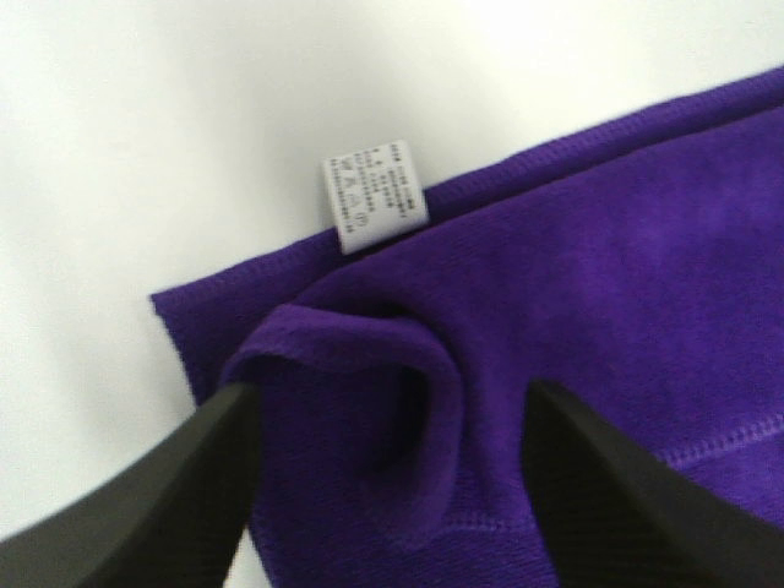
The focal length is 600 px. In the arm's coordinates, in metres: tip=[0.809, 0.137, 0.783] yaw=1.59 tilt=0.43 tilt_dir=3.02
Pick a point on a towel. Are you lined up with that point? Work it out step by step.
Towel: pixel (588, 308)
Spot straight below the gripper: (374, 393)
Gap right in the picture ≈ 0.060 m
Gap up in the picture ≈ 0.025 m
Picture right, in the arm's axes = (cos(yaw), sin(yaw)) = (cos(1.59), sin(1.59)) = (-0.019, 1.000)
Picture up, in the arm's axes = (-sin(yaw), cos(yaw)) = (-1.000, -0.019)
Move = gap right × picture right + gap up × picture up = 0.060 × (-0.019, 1.000) + 0.025 × (-1.000, -0.019) = (-0.026, 0.060) m
Goal = tip + move = (0.809, 0.137) + (-0.026, 0.060) = (0.783, 0.197) m
Length of the move = √((-0.026)² + 0.060²) = 0.065 m
Lined up (within 0.02 m)? 0.065 ≥ 0.02, so no
